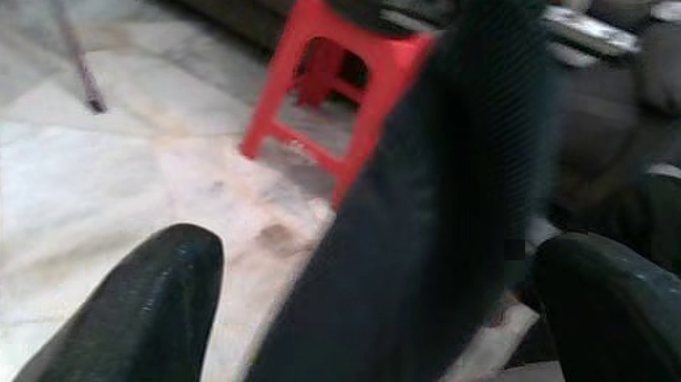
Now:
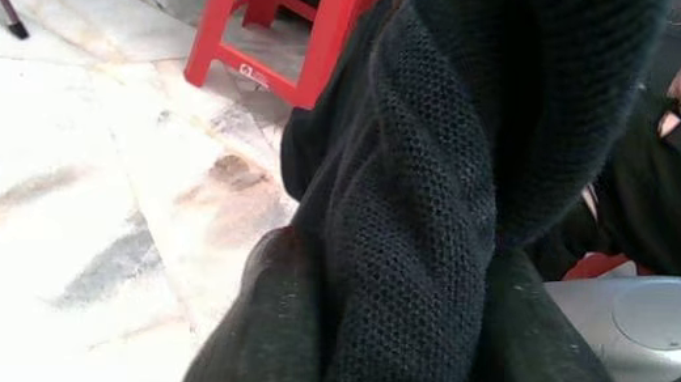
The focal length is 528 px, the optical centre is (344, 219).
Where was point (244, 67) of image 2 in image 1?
[294, 143]
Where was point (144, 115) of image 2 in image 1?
[200, 185]
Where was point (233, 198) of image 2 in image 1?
[276, 265]
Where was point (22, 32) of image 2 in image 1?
[98, 107]
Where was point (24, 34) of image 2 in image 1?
[99, 109]
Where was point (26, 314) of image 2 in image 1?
hidden
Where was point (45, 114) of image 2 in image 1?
[111, 180]
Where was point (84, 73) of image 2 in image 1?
[149, 145]
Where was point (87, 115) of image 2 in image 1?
[148, 183]
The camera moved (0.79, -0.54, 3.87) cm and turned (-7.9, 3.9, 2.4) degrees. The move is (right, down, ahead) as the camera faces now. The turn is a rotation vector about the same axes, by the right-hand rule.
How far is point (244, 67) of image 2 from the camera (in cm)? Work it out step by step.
Match in image 1: (294, 143)
Lens distortion: small
With the camera's turn undone = (294, 143) rotated by (7.9, -3.9, -2.4) degrees = (250, 69)
Shift in x = 250 - 244 = 6 px, too small to triangulate
Depth ≈ 116.0 cm
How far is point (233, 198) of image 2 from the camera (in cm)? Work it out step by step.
Match in image 1: (276, 265)
Lens distortion: small
With the camera's turn undone = (276, 265) rotated by (7.9, -3.9, -2.4) degrees = (240, 196)
Shift in x = 240 - 233 = 7 px, too small to triangulate
Depth ≈ 107.2 cm
